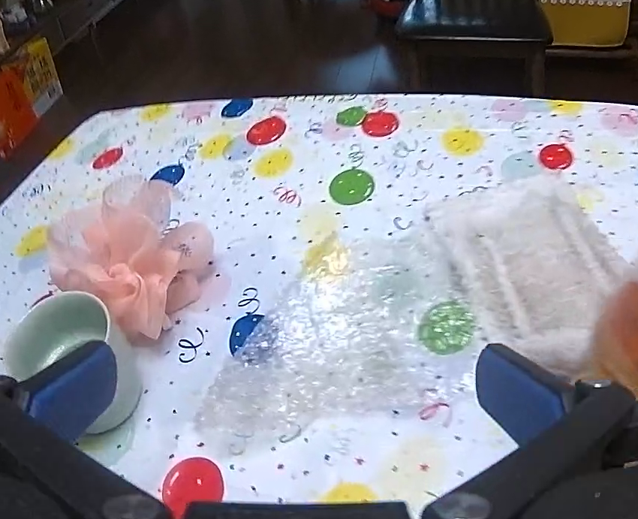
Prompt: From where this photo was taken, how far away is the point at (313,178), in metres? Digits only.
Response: 0.527

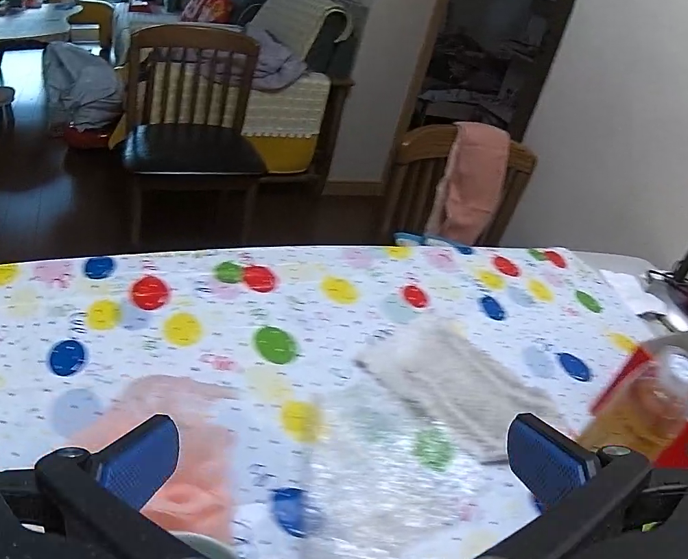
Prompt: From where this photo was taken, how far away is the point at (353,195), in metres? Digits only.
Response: 2.303

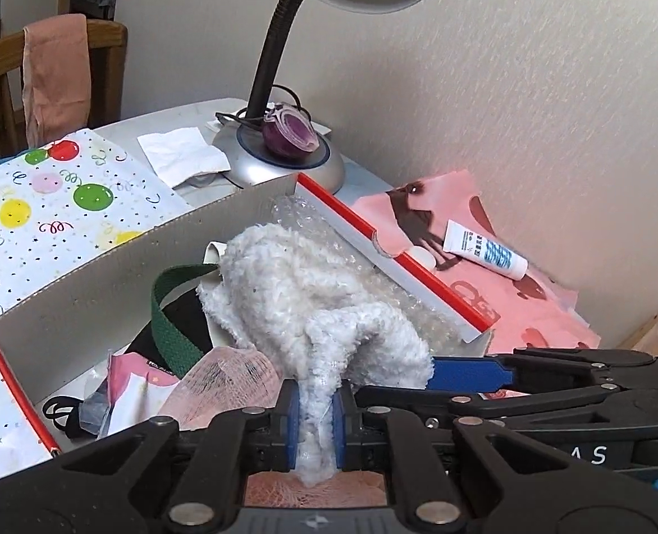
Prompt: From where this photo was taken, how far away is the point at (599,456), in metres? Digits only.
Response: 0.109

